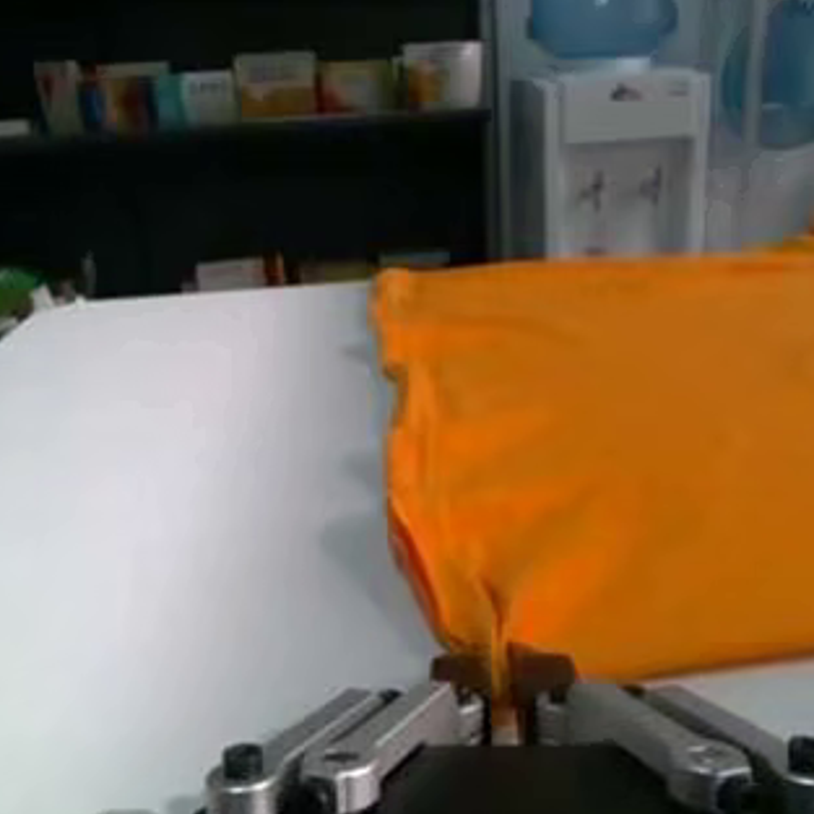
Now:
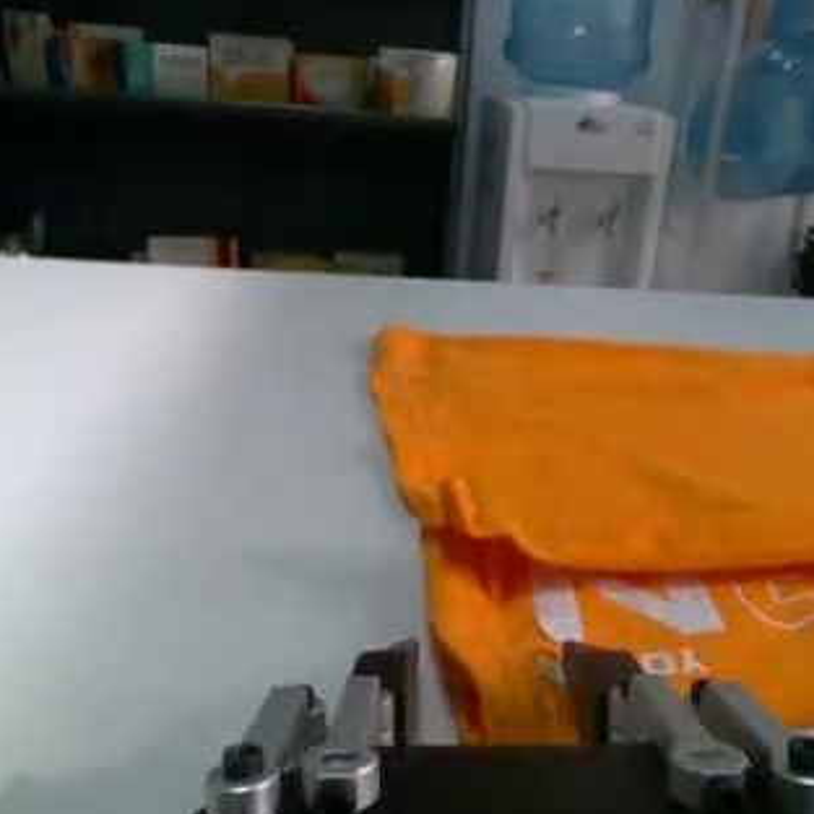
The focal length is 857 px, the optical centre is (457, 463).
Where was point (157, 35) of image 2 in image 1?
[182, 65]
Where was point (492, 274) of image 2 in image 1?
[541, 257]
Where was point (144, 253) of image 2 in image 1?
[193, 282]
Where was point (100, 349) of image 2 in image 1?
[206, 381]
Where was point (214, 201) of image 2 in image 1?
[255, 221]
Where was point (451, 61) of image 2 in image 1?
[476, 48]
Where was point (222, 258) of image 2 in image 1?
[269, 277]
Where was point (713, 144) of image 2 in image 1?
[752, 95]
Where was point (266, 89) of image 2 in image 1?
[294, 103]
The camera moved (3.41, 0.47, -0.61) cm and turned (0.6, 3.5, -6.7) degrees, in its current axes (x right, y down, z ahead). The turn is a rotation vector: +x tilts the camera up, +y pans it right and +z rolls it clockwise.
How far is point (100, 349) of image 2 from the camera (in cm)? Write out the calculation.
Same point in image 1: (206, 381)
Lens distortion: small
Without the rotation = (206, 381) rotated by (-0.6, -3.5, 6.7) degrees = (160, 356)
Disparity in x = 160 − 100 = 60 px
Pixels from centre = 160 − 457 = -297 px
Depth = (focal length × move right − pixels from centre × move ahead) / disparity = (857 × 3.41 − (-297) × (-0.61)) / 60 = (2922.37 − 181.17) / 60 = 2741.2 / 60 = 45.7 cm
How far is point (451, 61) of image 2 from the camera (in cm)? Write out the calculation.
Same point in image 1: (476, 48)
Lens distortion: small
Without the rotation = (476, 48) rotated by (-0.6, -3.5, 6.7) degrees = (471, 61)
Disparity in x = 471 − 451 = 20 px
Pixels from centre = 471 − 457 = 14 px
Depth = (focal length × move right − pixels from centre × move ahead) / disparity = (857 × 3.41 − 14 × (-0.61)) / 20 = (2922.37 − (-8.54)) / 20 = 2930.91 / 20 = 146.5 cm
